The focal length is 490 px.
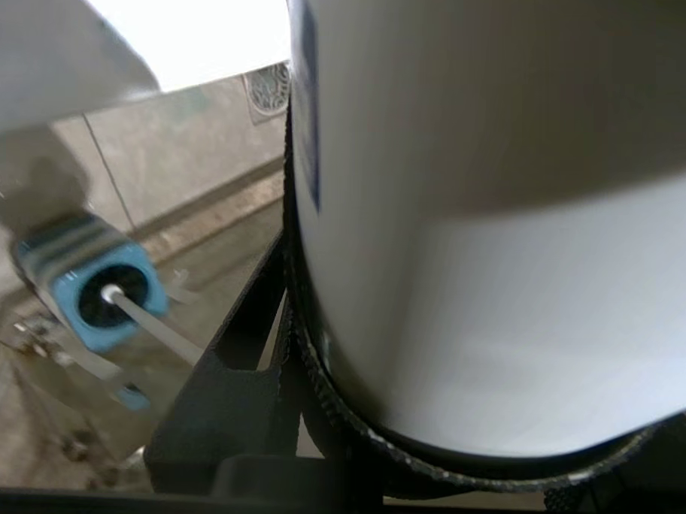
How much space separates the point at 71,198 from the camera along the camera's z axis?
64.4cm

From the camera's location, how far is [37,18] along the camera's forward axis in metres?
0.235

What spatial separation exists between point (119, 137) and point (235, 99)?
0.629ft

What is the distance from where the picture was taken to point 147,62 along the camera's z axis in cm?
27.2

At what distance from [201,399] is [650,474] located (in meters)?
0.070

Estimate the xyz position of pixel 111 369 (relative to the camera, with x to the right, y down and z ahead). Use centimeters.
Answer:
(-25.7, 12.5, 54.5)

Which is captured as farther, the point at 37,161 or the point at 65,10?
the point at 37,161

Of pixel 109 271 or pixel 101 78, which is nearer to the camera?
pixel 101 78

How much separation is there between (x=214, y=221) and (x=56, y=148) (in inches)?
8.71

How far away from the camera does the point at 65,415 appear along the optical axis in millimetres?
505

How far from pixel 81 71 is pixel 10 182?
0.430 metres

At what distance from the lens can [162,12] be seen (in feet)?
0.880

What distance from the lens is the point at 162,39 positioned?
0.272 metres

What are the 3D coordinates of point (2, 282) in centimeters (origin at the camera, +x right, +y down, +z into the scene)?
(-42.7, 3.2, 62.1)

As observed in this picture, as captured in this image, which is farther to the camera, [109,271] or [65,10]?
[109,271]

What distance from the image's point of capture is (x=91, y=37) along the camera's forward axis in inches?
9.90

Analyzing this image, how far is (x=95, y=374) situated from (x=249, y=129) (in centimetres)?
44.5

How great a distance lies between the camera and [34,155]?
602mm

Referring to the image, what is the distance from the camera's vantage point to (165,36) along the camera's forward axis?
10.73 inches

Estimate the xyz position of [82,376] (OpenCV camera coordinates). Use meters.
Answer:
(-0.289, 0.132, 0.544)

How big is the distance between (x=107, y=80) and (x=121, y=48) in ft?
0.060
